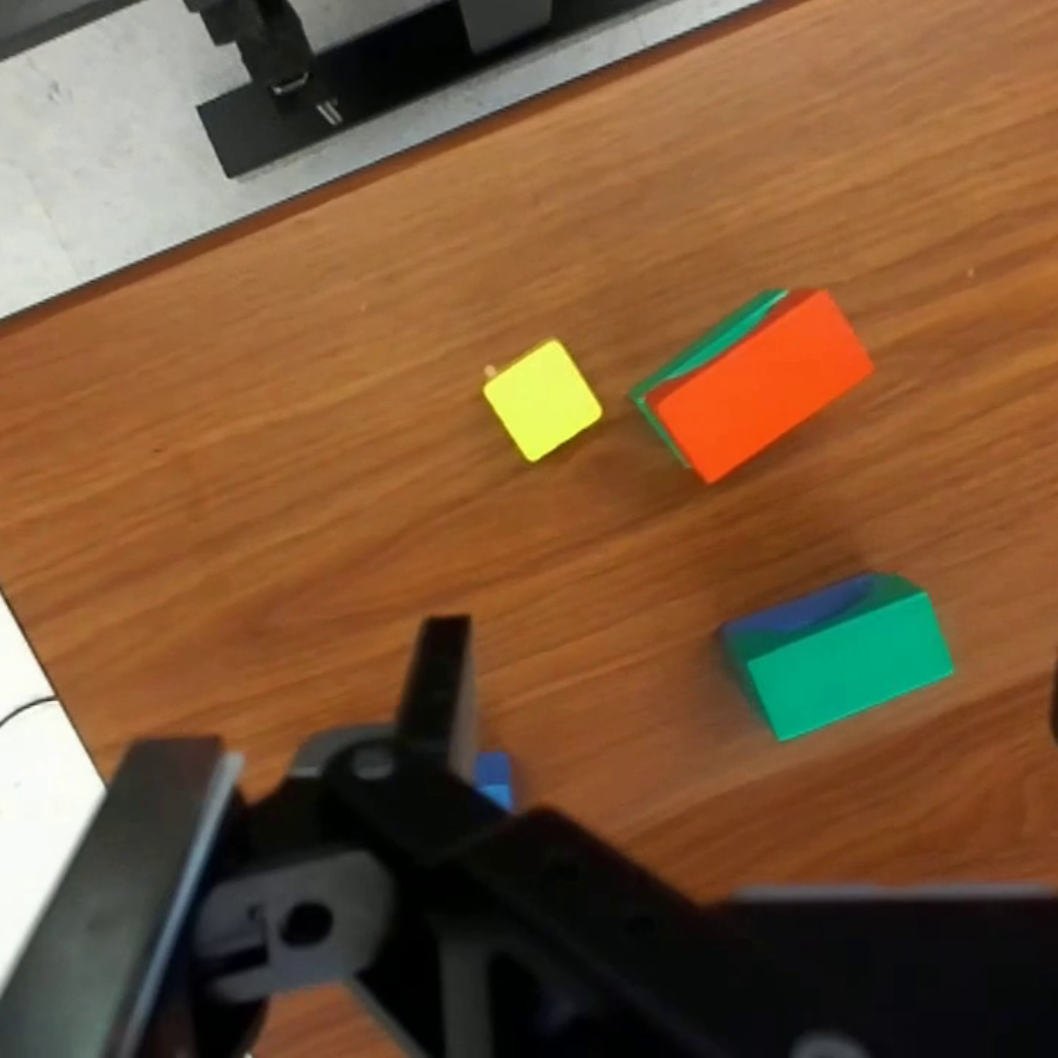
Hey, how wide's the red block at [763, 385]? [cm] Roughly is fine. Tell me briefly.
Answer:
I'd put it at 3 centimeters.
How long is the red block at [763, 385]? [cm] Roughly is fine. Tell me briefly.
Answer:
It's about 6 centimeters long.
How far is the red block at [763, 385] from me, looking through this camera? [cm] Roughly is fine. Tell me briefly.
Answer:
About 32 centimeters from the camera.
